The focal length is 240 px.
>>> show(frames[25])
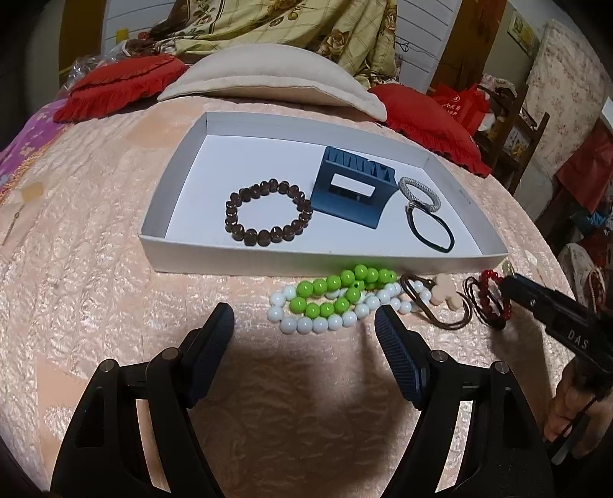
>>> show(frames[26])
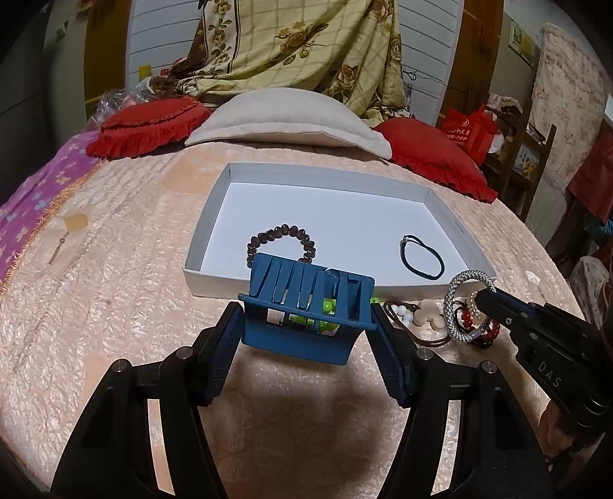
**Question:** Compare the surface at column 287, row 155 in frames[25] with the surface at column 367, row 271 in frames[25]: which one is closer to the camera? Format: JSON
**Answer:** {"answer": "surface at column 367, row 271 in frames[25]"}

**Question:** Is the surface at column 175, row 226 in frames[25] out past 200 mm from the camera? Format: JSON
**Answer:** {"answer": false}

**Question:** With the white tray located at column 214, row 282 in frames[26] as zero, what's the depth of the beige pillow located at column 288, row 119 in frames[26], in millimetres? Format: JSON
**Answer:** {"answer_mm": 244}

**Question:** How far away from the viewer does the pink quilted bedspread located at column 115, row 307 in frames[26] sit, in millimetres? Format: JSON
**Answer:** {"answer_mm": 158}

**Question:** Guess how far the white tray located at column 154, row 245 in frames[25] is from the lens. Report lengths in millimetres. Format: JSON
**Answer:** {"answer_mm": 112}

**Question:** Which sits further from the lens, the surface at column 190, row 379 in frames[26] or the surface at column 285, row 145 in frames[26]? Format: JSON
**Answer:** {"answer": "surface at column 285, row 145 in frames[26]"}

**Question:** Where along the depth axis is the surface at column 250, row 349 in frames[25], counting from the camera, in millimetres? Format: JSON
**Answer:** {"answer_mm": 116}

